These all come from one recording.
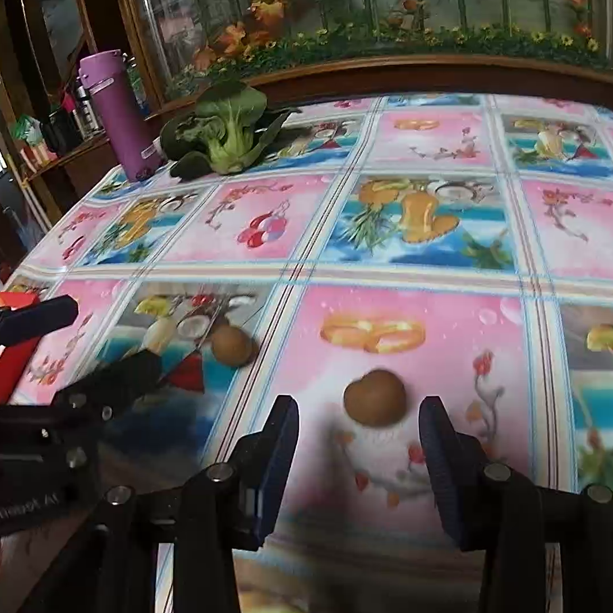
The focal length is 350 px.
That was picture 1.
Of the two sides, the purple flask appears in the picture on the left.
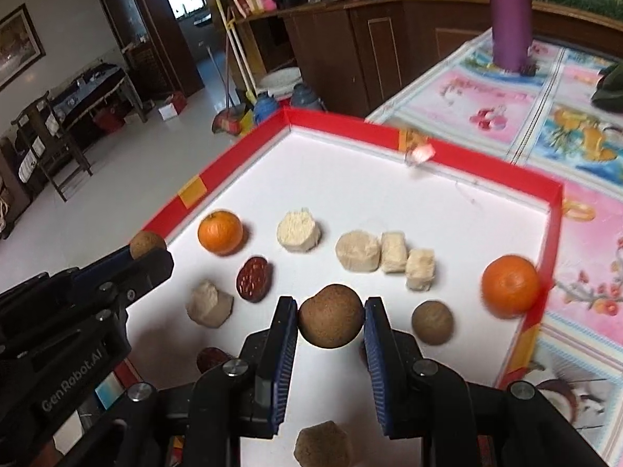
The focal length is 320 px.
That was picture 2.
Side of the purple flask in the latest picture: right.
